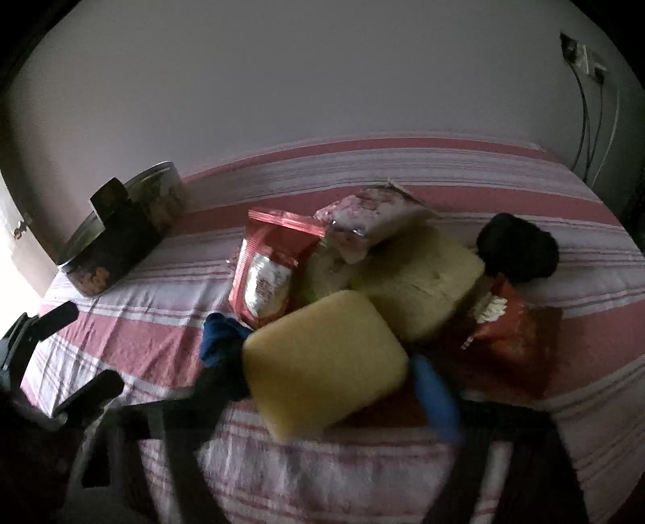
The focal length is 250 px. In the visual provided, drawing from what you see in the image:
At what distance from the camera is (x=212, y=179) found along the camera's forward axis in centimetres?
38.0

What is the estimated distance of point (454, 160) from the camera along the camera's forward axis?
279 mm

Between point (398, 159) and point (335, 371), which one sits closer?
point (335, 371)

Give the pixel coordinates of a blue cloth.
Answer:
(220, 338)

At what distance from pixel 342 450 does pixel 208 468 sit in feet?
0.257

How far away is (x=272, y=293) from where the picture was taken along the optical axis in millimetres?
124

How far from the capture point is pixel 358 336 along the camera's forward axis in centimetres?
9.7

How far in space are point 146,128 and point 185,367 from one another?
1.759 ft

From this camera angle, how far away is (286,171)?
32.4 centimetres

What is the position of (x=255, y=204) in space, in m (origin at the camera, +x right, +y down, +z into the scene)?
(-0.082, -0.084, 0.274)

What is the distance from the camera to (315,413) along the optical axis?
0.280 feet

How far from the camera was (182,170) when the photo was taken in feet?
1.487

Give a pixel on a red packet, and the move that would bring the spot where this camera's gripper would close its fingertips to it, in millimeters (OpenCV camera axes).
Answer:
(507,342), offset (88, -4, -36)

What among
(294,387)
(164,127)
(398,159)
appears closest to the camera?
(294,387)

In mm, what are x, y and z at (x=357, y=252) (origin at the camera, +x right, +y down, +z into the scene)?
(17, -12, 129)

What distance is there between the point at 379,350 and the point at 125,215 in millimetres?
316

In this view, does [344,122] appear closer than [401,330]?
No

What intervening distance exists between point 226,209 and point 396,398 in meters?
0.273

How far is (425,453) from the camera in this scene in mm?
90
